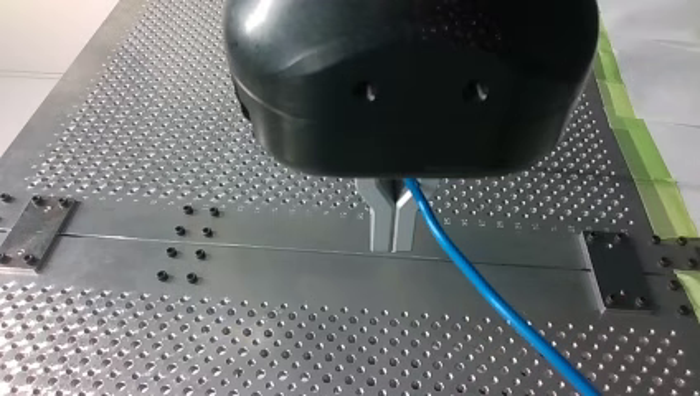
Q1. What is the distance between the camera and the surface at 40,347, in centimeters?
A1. 46.4

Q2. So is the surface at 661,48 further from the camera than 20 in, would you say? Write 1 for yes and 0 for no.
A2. 1

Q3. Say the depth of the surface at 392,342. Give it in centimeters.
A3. 47.9

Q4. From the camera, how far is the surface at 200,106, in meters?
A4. 0.700

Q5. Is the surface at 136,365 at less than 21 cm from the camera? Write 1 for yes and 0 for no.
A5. 0

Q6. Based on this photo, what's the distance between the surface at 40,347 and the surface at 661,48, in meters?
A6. 0.968

